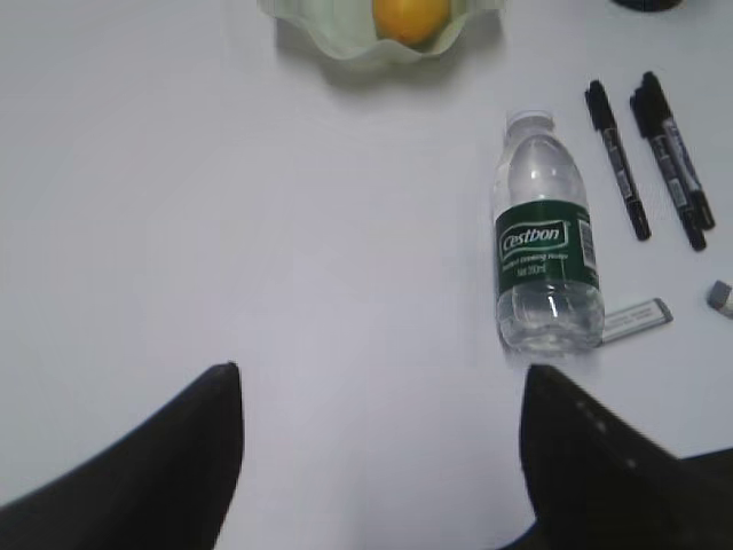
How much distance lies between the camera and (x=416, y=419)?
336 mm

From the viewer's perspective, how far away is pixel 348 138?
1.450 feet

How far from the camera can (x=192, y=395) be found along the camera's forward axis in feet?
0.33

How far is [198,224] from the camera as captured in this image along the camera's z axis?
0.41 meters

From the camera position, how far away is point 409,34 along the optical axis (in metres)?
0.45

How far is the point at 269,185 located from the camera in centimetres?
42.4

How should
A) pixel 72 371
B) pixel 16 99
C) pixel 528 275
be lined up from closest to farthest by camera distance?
pixel 528 275, pixel 72 371, pixel 16 99

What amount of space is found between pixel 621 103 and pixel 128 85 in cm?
40.2

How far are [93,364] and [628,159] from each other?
39.8cm

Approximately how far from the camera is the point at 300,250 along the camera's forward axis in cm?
39.6

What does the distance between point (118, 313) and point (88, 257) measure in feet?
0.17

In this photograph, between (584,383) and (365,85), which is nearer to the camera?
(584,383)

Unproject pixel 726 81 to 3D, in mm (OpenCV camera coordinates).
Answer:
(287, -137, 452)

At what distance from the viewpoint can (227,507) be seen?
112mm

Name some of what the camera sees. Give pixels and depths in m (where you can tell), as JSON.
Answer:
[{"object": "mango", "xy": [410, 17]}, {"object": "plate", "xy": [331, 33], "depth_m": 0.493}]

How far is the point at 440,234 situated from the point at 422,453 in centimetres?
14.8

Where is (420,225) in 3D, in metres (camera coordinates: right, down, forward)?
(0.039, -0.021, 0.401)

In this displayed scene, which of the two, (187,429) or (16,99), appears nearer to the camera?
(187,429)
